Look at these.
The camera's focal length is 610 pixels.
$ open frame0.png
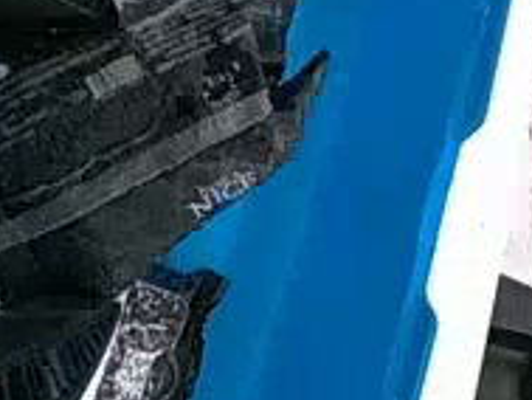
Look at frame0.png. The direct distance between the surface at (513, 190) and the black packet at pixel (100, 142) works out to 35.6cm.
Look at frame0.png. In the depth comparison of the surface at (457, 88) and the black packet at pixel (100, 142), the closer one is the black packet at pixel (100, 142).
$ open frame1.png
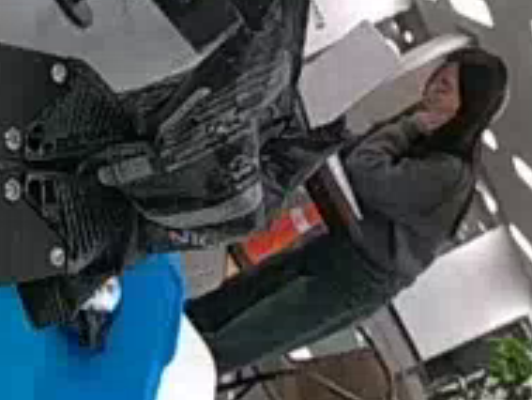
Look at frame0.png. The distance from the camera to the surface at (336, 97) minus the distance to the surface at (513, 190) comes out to -13.1cm.
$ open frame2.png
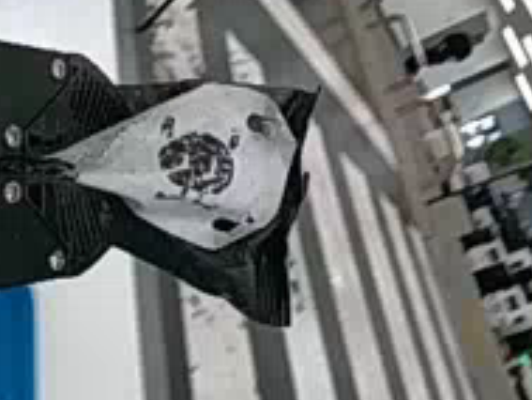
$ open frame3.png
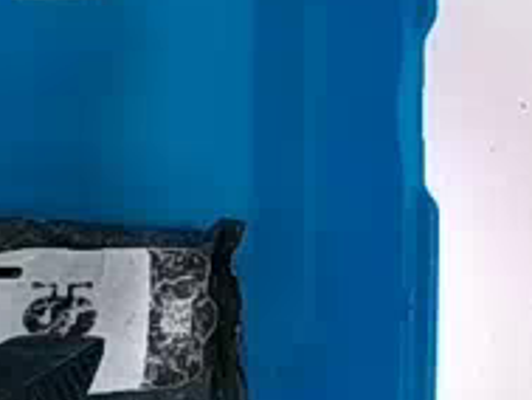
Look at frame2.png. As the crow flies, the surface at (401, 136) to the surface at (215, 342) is 522.7cm.
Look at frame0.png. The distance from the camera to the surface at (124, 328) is 20.3cm.
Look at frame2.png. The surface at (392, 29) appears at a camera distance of 696.7cm.
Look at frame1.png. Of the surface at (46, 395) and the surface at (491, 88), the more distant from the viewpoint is the surface at (491, 88).
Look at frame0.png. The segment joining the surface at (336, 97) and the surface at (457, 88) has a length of 6.2cm.
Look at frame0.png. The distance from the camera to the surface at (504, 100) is 41.9cm.
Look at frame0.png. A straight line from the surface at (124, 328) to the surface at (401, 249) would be 11.9cm long.
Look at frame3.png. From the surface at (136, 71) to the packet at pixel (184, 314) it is 11.4cm.
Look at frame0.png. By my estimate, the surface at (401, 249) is 26.0cm from the camera.
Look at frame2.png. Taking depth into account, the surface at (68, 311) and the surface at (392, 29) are 703.9cm apart.
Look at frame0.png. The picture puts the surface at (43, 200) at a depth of 15.7cm.
